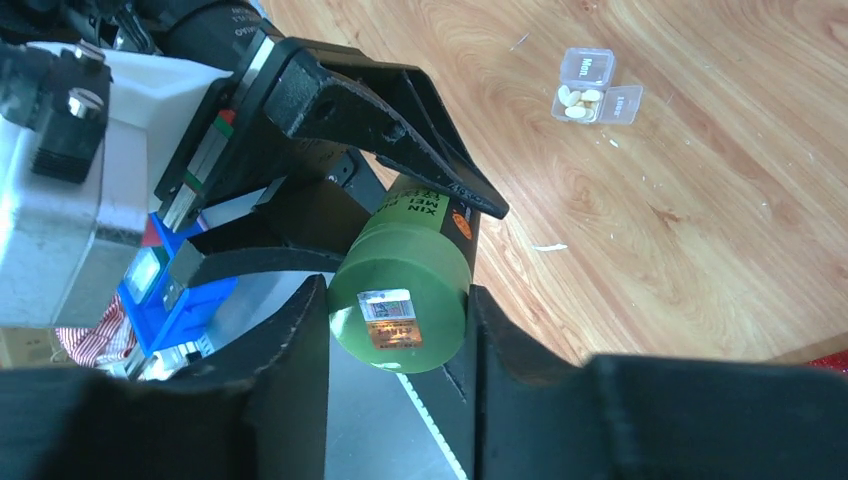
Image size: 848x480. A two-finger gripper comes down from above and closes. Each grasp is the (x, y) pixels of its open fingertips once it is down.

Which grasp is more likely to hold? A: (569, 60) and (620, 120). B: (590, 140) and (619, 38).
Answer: B

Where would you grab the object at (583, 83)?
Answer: [[591, 137], [616, 40]]

